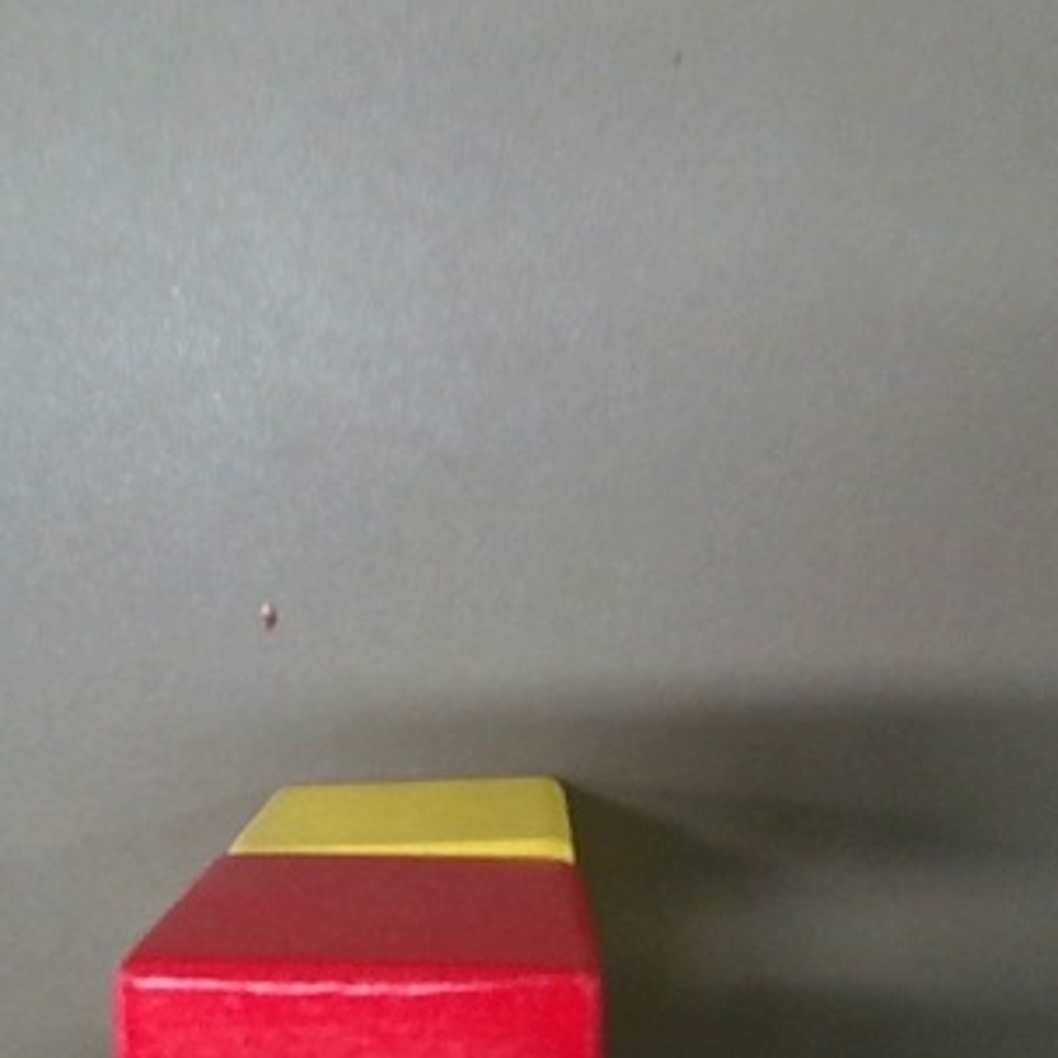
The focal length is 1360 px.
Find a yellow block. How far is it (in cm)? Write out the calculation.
Pixel: (406, 818)
Edges: (261, 811), (571, 821)
Span in the image = √((571 − 261)² + (821 − 811)²) = 310 px
True span ≈ 4.9 cm
Distance from the camera = focal length × true span / span in the image = 1360 × 4.9 / 310 = 21.5 cm
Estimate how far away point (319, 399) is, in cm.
22.4
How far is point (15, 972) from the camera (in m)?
0.237
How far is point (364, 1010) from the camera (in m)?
0.133
